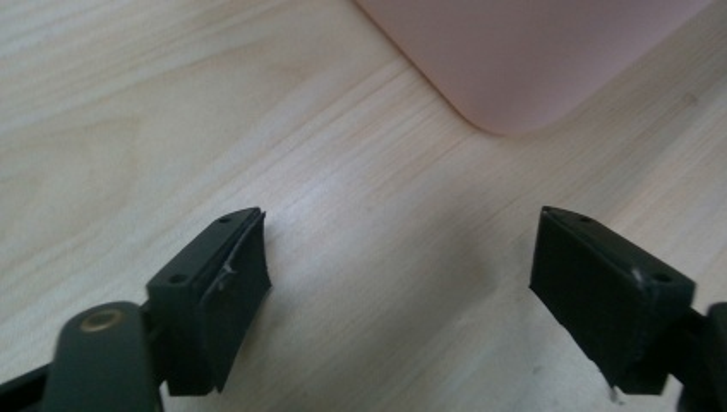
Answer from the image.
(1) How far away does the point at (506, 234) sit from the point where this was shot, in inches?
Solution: Around 4.6 inches.
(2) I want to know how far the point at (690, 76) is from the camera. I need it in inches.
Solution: About 5.8 inches from the camera.
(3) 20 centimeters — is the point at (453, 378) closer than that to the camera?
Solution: Yes.
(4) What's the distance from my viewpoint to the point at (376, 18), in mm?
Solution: That's 127 millimeters.
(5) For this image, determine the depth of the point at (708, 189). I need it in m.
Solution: 0.133 meters.
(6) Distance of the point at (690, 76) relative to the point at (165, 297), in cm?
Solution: Straight line: 19.5 centimeters.
